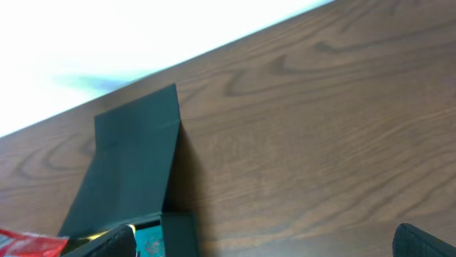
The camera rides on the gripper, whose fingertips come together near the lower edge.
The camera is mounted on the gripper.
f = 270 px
Is the gripper going to be short of the red snack bag at 29,250 even after moving 40 cm in the direction it points? Nope.
Is the red snack bag at 29,250 on the left or right of the gripper as seen in the photo? Reply in plain English. Left!
Find the gripper-frame vertical offset from the pointing axis to the red snack bag at 29,250. Answer in centimetres. Reply in plain English. That's 17.5 cm down, gripper frame.
